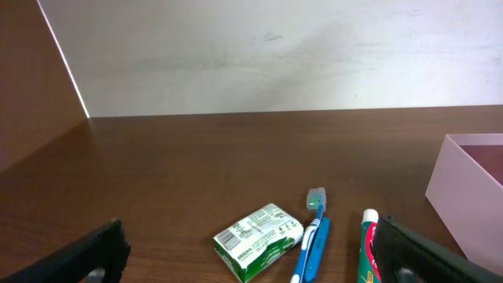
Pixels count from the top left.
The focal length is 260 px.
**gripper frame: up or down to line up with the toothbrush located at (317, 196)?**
Down.

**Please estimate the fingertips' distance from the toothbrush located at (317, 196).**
10.0 in.

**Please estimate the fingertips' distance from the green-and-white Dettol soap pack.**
6.8 in.

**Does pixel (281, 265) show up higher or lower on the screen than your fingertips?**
Lower.

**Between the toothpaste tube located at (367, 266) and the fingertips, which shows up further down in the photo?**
The toothpaste tube located at (367, 266).

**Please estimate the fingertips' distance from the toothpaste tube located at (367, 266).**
7.9 in.

